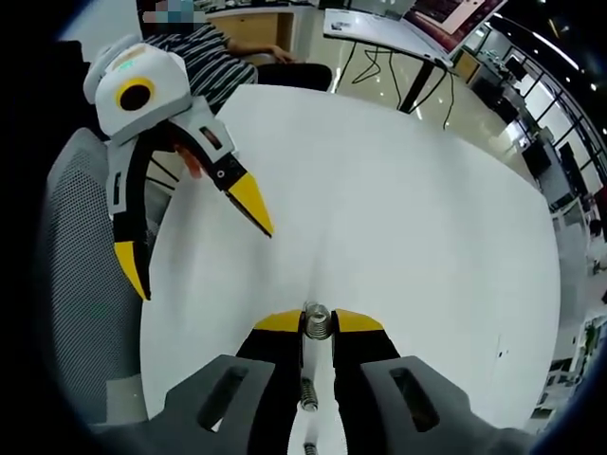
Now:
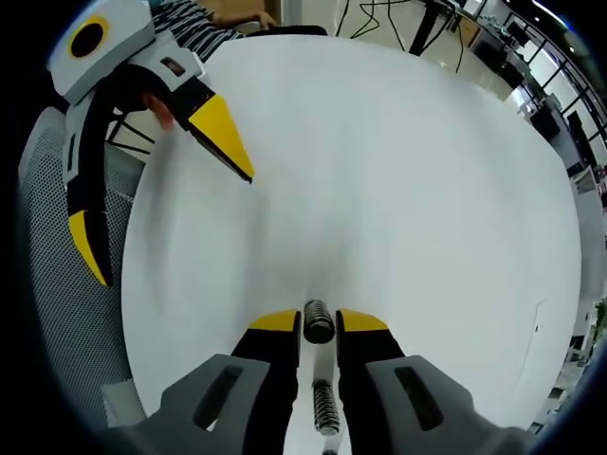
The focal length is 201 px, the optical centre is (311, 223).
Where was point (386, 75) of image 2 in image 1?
[377, 137]
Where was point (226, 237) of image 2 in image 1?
[240, 270]
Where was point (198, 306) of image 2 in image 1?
[214, 319]
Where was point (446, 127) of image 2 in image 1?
[421, 187]
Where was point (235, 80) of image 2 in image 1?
[249, 131]
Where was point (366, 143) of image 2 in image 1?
[350, 205]
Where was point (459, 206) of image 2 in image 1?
[421, 256]
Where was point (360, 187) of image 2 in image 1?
[342, 241]
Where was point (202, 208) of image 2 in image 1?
[221, 245]
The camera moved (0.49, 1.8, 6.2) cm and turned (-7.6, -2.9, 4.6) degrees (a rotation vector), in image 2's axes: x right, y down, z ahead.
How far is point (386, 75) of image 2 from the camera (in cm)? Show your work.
In image 1: (377, 137)
Lens distortion: too large to triangulate
Estimated depth ~ 21.5 cm
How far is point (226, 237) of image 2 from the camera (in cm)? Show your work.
In image 1: (240, 270)
Lens distortion: too large to triangulate
Estimated depth ~ 15.2 cm
